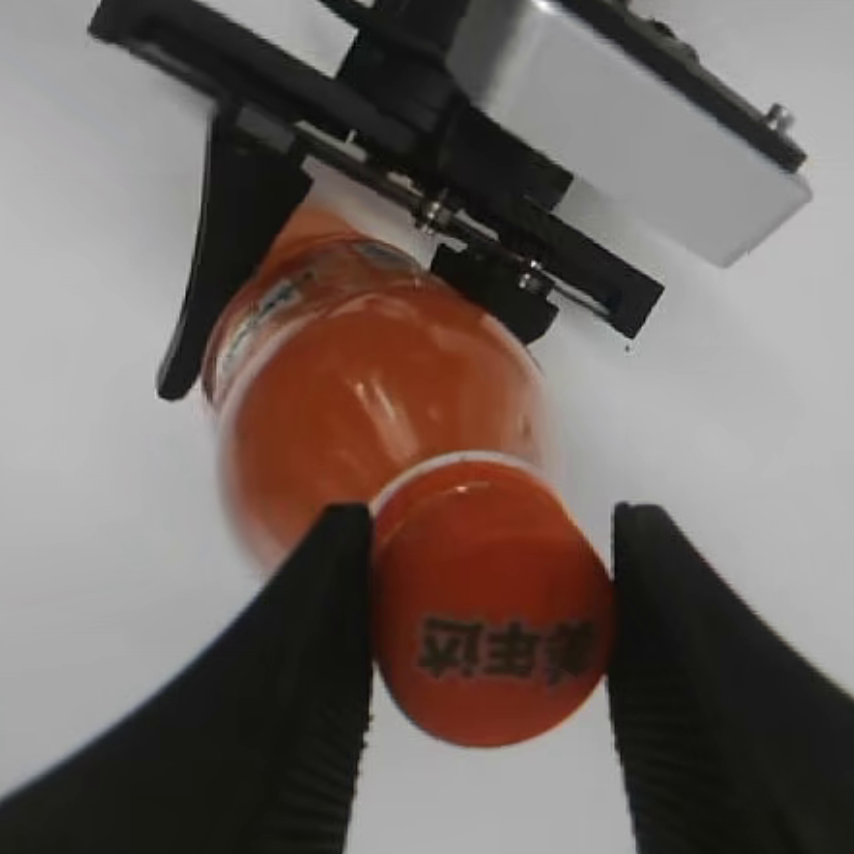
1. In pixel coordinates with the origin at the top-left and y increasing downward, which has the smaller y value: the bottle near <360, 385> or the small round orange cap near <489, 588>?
the bottle
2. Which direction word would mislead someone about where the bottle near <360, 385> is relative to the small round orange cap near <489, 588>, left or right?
right
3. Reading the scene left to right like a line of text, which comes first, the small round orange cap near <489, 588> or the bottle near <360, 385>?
the bottle
